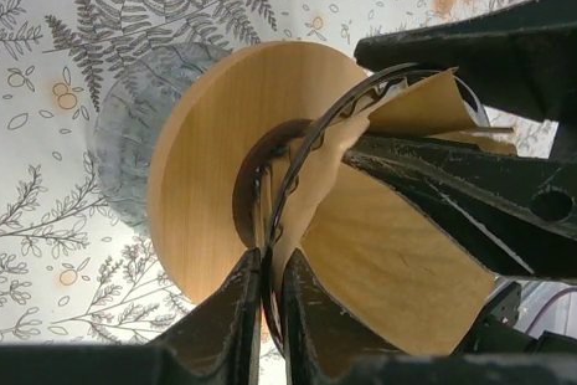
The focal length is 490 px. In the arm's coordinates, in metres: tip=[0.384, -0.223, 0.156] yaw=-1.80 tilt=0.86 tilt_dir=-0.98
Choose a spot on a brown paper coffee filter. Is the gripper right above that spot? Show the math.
Brown paper coffee filter: pixel (390, 267)
Where the gripper would land: (203, 227)
Gap right in the image ~ 0.065 m
Gap up in the image ~ -0.022 m
Image right, in the arm's axes = (cos(yaw), sin(yaw)) = (cos(-1.80), sin(-1.80)) = (-0.227, -0.974)
Image up, in the arm's axes = (-sin(yaw), cos(yaw)) = (0.974, -0.227)
Move = gap right * image right + gap up * image up = 0.065 * (-0.227, -0.974) + (-0.022) * (0.974, -0.227) = (-0.036, -0.058) m
Target = tip + move = (0.384, -0.223) + (-0.036, -0.058) = (0.348, -0.281) m
Length of the move = sqrt((-0.036)**2 + (-0.058)**2) = 0.068 m
Lined up (within 0.02 m)? 0.068 >= 0.02, so no
